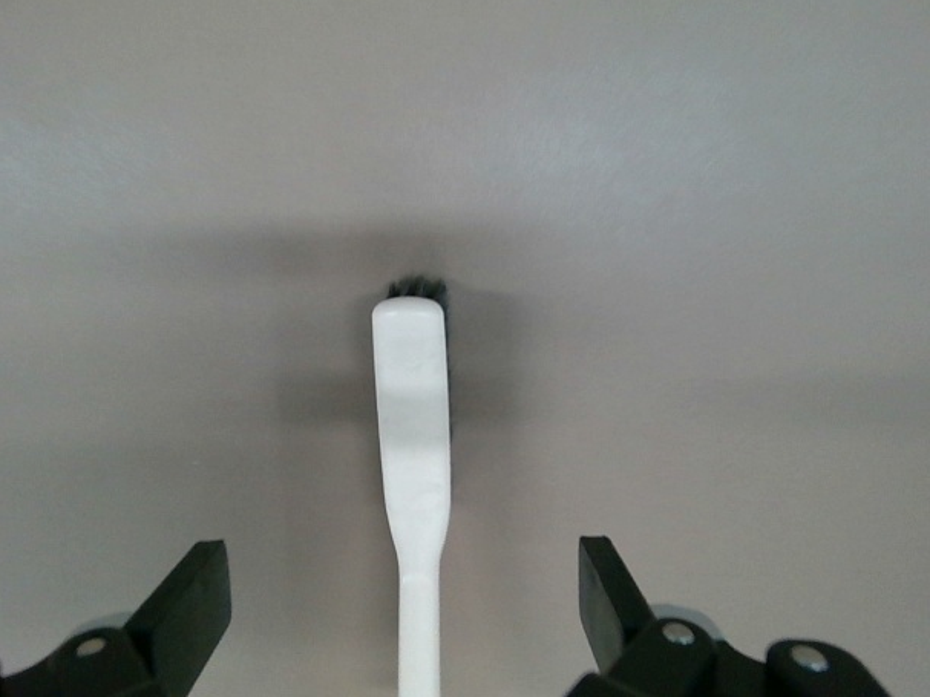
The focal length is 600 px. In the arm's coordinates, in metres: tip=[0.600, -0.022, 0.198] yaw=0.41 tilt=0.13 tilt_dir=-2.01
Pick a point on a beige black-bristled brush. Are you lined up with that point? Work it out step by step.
Beige black-bristled brush: at (412, 422)
Going straight down, the gripper lands at: (448, 387)
Offset right in the image ≈ -0.018 m
Offset up in the image ≈ -0.017 m
Image right, in the arm's axes = (cos(yaw), sin(yaw)) = (cos(0.41), sin(0.41)) = (0.917, 0.399)
Image up, in the arm's axes = (-sin(yaw), cos(yaw)) = (-0.399, 0.917)
Move = offset right × image right + offset up × image up = -0.018 × (0.917, 0.399) + (-0.017) × (-0.399, 0.917) = (-0.010, -0.023) m
Goal = tip + move = (0.600, -0.022) + (-0.010, -0.023) = (0.590, -0.045) m
Length of the move = √((-0.010)² + (-0.023)²) = 0.025 m
Lined up (within 0.02 m)? 0.025 ≥ 0.02, so no
